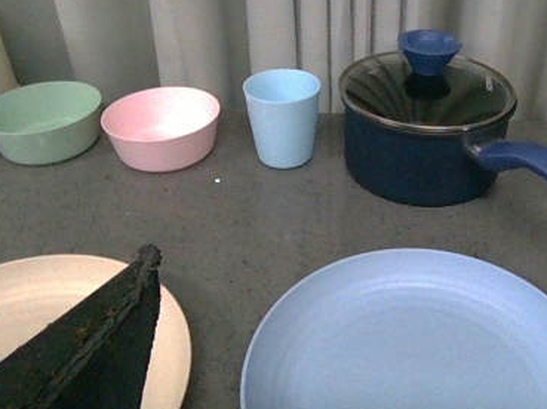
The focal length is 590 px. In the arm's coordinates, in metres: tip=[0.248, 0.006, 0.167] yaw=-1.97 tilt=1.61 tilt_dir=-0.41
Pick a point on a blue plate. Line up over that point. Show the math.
Blue plate: at (429, 388)
Where the gripper would land: below the image
Error right in the image ≈ 0.040 m
Error up in the image ≈ 0.182 m
Image right, in the arm's axes = (cos(yaw), sin(yaw)) = (cos(-1.97), sin(-1.97)) = (-0.389, -0.921)
Image up, in the arm's axes = (-sin(yaw), cos(yaw)) = (0.921, -0.389)
Move = error right × image right + error up × image up = 0.040 × (-0.389, -0.921) + 0.182 × (0.921, -0.389) = (0.152, -0.108) m
New position = tip + move = (0.248, 0.006) + (0.152, -0.108) = (0.400, -0.102) m
Length of the move = √(0.152² + (-0.108)²) = 0.186 m
Lined up already (within 0.02 m)? 0.186 ≥ 0.02, so no
